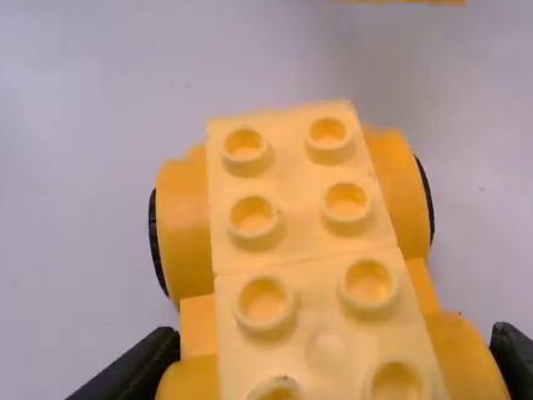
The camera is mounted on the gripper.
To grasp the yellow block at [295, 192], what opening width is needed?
32 mm
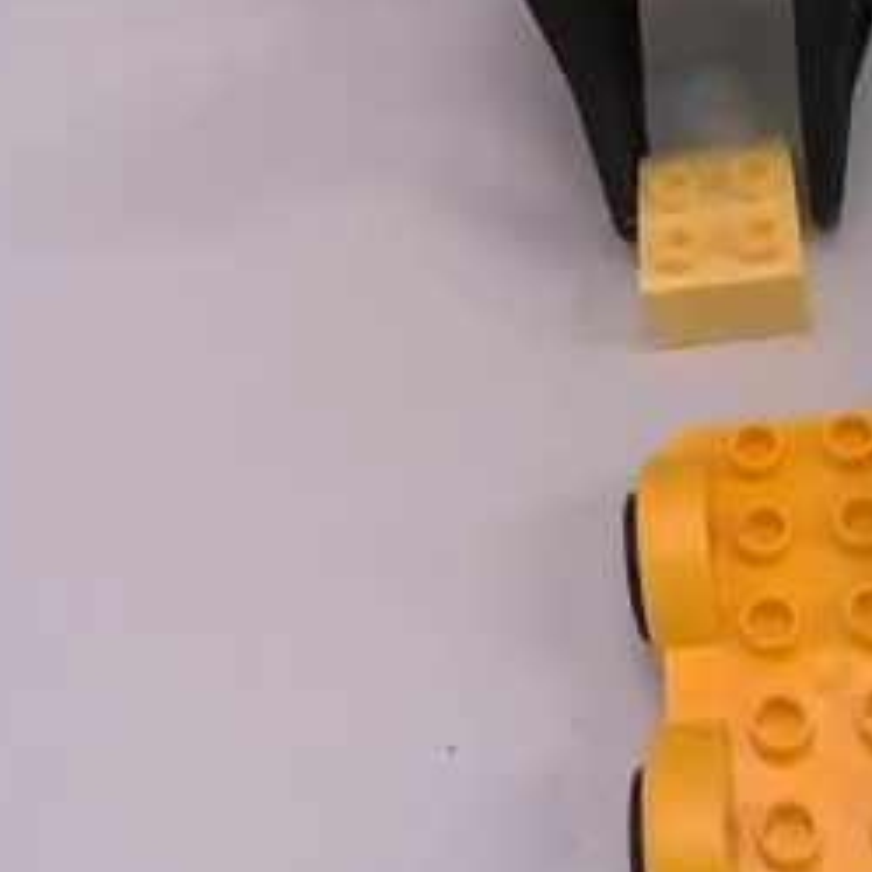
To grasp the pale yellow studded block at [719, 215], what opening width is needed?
32 mm
